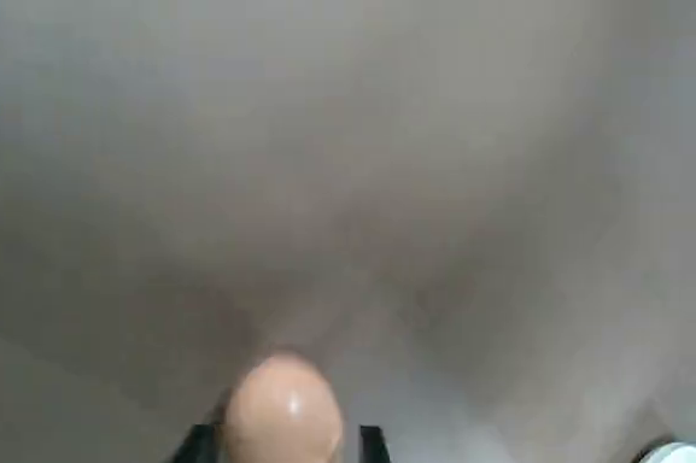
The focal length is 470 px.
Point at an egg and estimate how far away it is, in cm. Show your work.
Pixel: (284, 428)
Edges: (225, 451), (341, 422)
Apparent span = √((341 − 225)² + (451 − 422)²) = 120 px
True span ≈ 3.8 cm
Distance = focal length × true span / apparent span = 470 × 3.8 / 120 = 14.9 cm
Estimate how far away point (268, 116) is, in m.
0.16
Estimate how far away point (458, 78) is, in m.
0.18
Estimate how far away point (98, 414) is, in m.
0.15
